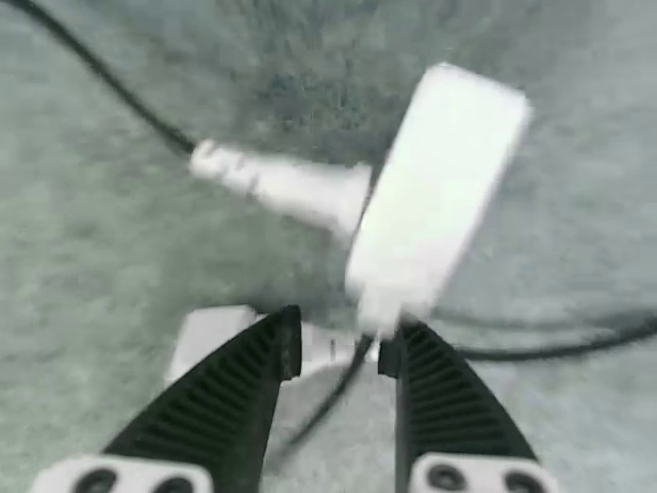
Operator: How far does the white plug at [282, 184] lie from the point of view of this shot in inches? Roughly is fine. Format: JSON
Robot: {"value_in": 5}
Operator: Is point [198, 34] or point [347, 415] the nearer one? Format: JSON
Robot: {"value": "point [198, 34]"}
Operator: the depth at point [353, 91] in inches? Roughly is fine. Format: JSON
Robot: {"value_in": 4}
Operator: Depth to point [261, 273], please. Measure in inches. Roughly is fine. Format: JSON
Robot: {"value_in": 6}
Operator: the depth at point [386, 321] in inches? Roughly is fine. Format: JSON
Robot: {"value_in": 5}
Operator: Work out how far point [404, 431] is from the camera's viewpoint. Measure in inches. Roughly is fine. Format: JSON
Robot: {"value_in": 3}
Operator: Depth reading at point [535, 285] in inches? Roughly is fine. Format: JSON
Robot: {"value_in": 5}
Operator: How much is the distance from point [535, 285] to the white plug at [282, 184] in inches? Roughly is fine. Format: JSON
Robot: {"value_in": 3}
